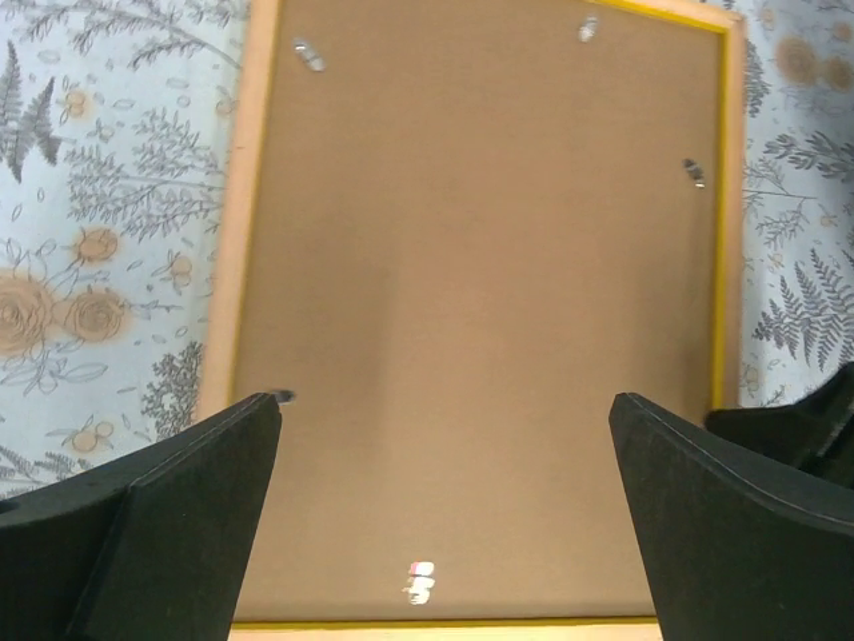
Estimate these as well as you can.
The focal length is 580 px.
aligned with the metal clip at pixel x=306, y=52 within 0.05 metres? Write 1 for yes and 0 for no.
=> 0
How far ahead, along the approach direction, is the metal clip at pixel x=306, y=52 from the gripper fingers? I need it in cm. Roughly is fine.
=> 27
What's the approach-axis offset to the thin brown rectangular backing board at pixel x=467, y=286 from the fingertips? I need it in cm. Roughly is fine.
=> 16
